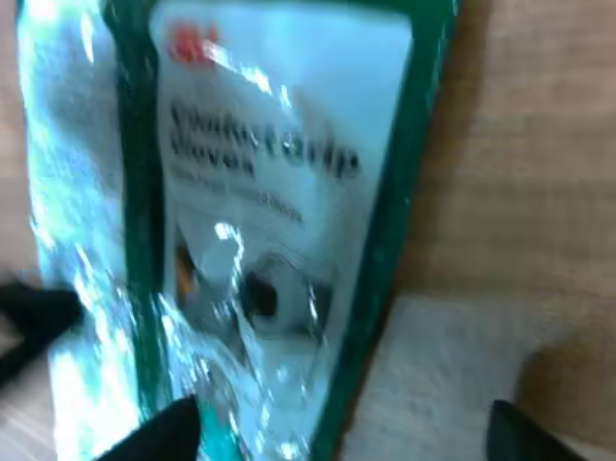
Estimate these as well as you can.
[request] You're looking through the wrist camera. How would you move to aim straight at the package at pixel x=227, y=108?
[reply] 0.024 m to the left and 0.058 m up.
[request] How far forward is the package at pixel x=227, y=108, measured from the fingertips along where the gripper points?
[reply] 0.030 m.
